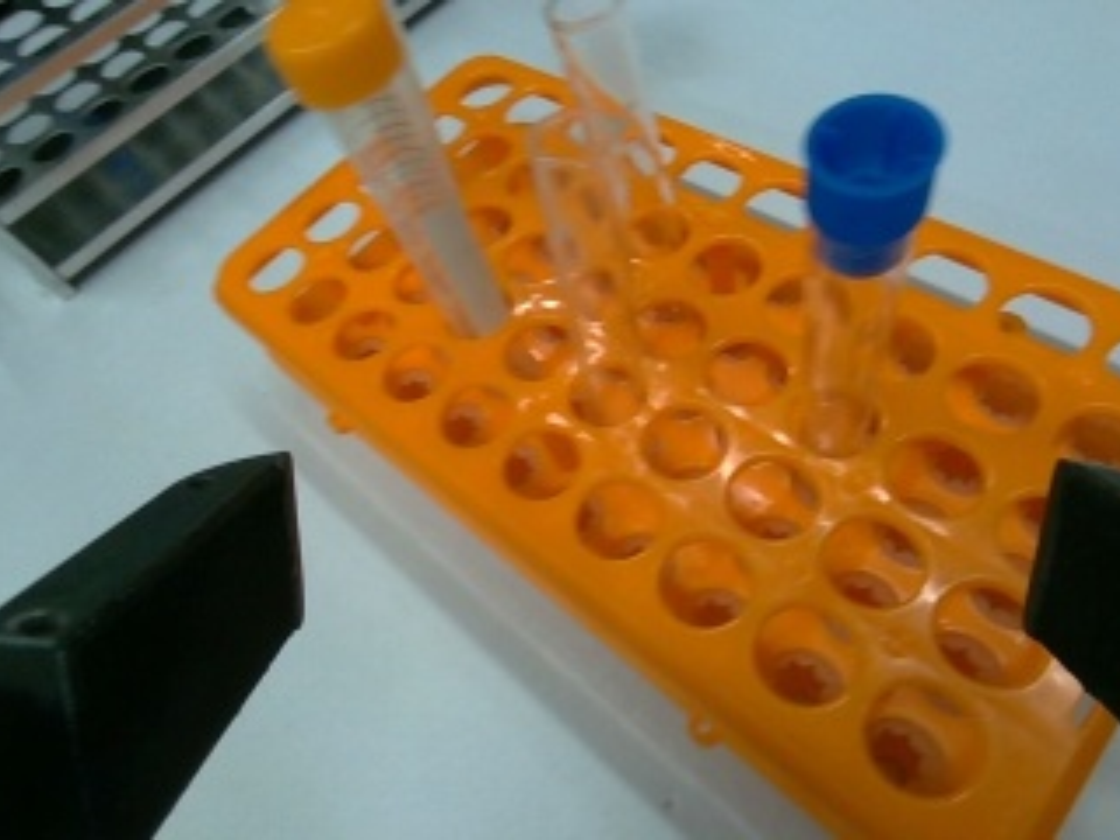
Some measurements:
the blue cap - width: 1.3 cm
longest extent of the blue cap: 2.2 cm
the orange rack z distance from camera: 14.3 cm
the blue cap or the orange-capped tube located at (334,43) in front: the blue cap
